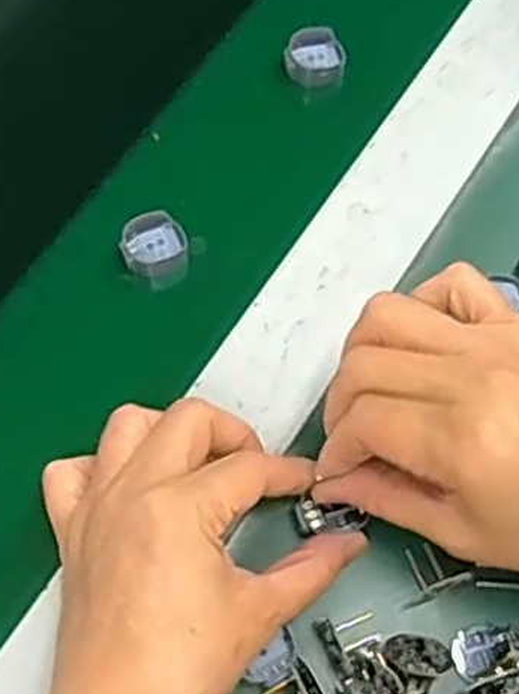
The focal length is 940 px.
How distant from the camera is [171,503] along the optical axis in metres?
0.312

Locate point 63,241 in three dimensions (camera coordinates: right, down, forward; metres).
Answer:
(-0.091, -0.049, 0.446)

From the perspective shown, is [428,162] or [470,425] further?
[428,162]

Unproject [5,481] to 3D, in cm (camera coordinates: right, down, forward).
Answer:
(-11.1, 5.9, 40.8)

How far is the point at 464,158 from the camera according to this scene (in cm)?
44.9

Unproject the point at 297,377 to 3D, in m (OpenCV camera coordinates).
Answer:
(0.016, 0.014, 0.404)

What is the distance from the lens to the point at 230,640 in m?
0.310

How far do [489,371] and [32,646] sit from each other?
0.200m

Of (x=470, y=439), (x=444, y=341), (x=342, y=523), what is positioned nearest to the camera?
(x=470, y=439)

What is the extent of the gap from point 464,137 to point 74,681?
11.86 inches

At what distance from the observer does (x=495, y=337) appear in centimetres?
33.4

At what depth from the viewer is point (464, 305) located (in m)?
0.347

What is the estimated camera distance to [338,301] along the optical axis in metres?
0.420

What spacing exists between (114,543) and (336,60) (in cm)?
27.6

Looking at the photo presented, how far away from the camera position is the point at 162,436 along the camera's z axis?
346 mm

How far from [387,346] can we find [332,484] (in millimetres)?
58

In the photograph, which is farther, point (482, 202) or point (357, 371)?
point (482, 202)

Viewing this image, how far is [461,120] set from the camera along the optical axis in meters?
0.458

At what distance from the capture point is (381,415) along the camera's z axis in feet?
1.058

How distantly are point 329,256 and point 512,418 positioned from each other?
0.150 metres

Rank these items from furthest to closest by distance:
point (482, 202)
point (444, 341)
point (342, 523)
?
point (482, 202), point (342, 523), point (444, 341)

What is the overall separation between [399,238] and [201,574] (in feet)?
0.636

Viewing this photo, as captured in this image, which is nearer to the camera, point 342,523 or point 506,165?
point 342,523
